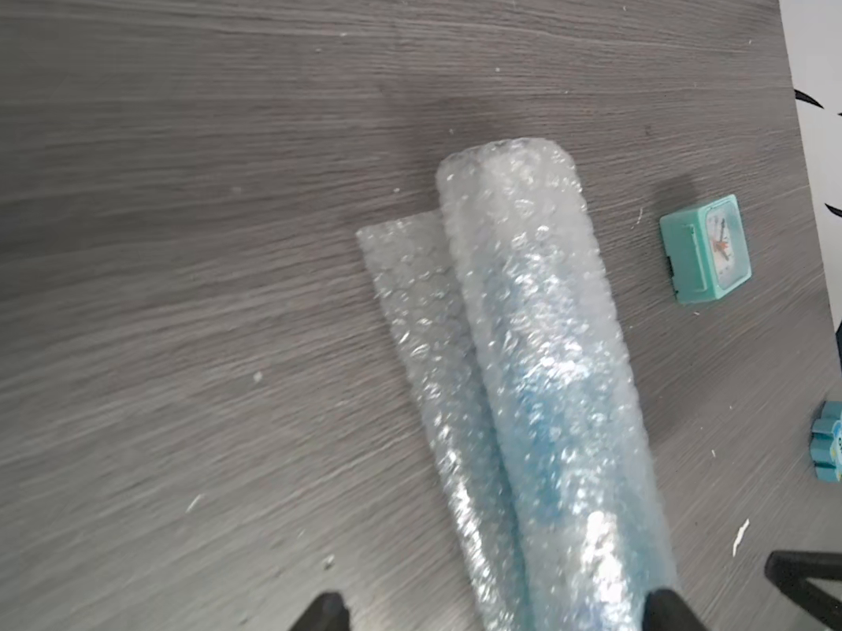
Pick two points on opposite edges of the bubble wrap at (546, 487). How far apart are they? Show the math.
Actual size ≈ 9.0 cm
Endpoints: (454, 516), (650, 455)
Size in pixels = √((650 - 454)² + (516 - 455)²) = 205 px
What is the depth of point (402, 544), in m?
0.22
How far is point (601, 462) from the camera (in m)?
0.21
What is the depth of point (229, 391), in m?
0.18
